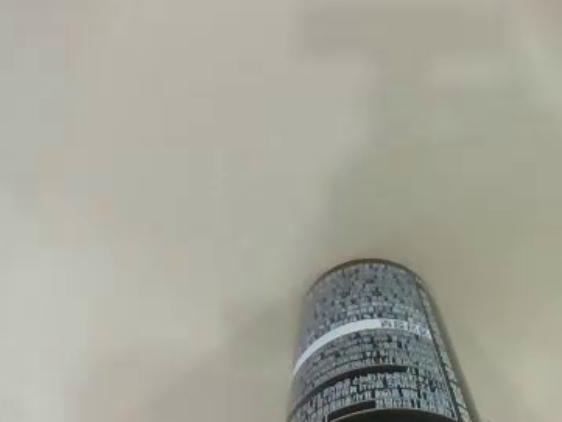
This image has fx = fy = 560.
(1) Does the gap between the lens and the surface at (x=296, y=326) exceed 13 centimeters?
Solution: Yep
(2) What's the length of the vector from the surface at (x=441, y=407) to the surface at (x=109, y=30)? Measure in centimetres.
Solution: ~19.1 centimeters
(3) Using depth, how far is the surface at (x=81, y=0) from the surface at (x=2, y=273)? Measure in centimetres.
Solution: Somewhere around 12.7 centimeters.
(4) I want to know how far the surface at (x=419, y=24) is from the camera. Measure in centimetres.
Solution: Close to 20.4 centimeters.
(5) Estimate how far from the lens the surface at (x=2, y=273) is. Measure in centimetres.
Solution: About 24.5 centimeters from the camera.
(6) Depth order question: does the surface at (x=441, y=407) come after the surface at (x=81, y=0) going away from the camera?
Solution: Nope
(7) Tell me the distance from the viewpoint to the surface at (x=455, y=67). Measure in centimetres.
Solution: Looks like 20.5 centimeters.
